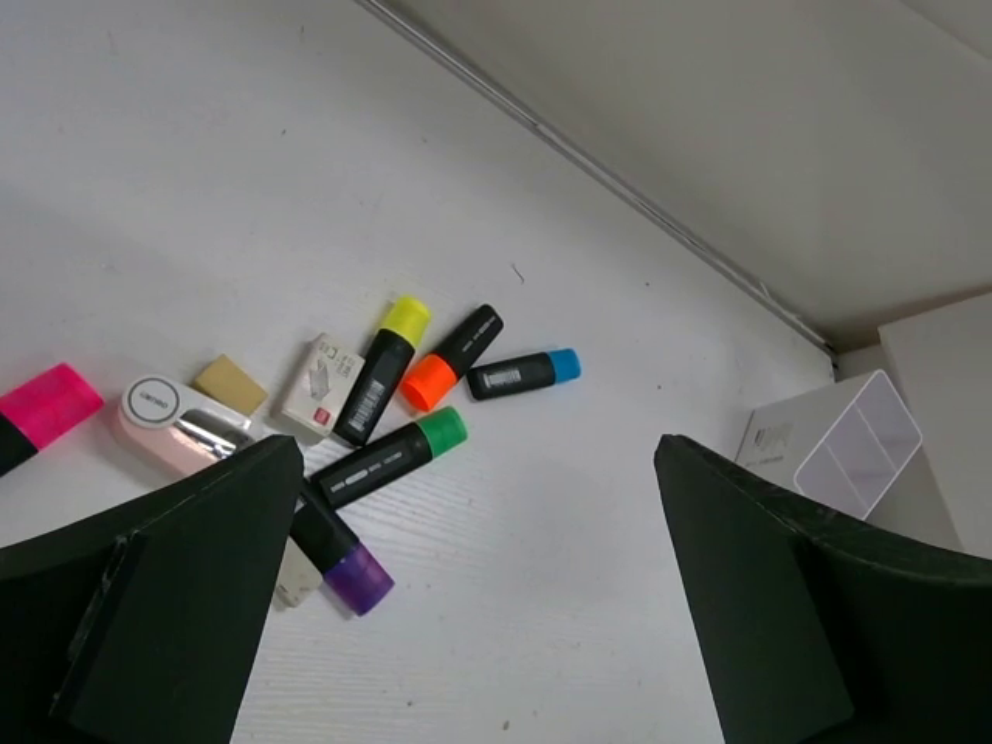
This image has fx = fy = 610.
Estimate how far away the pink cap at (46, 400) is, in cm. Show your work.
Physical size: about 2.6 cm
Opposite edges: (32, 379), (67, 430)
Size in pixels = sqrt((67 - 32)^2 + (430 - 379)^2) = 62 px
Distance = focal length * physical size / size in pixels = 610 * 2.6 / 62 = 25.6 cm
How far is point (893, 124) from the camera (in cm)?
57.4
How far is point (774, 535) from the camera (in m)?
0.09
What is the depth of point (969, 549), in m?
0.72
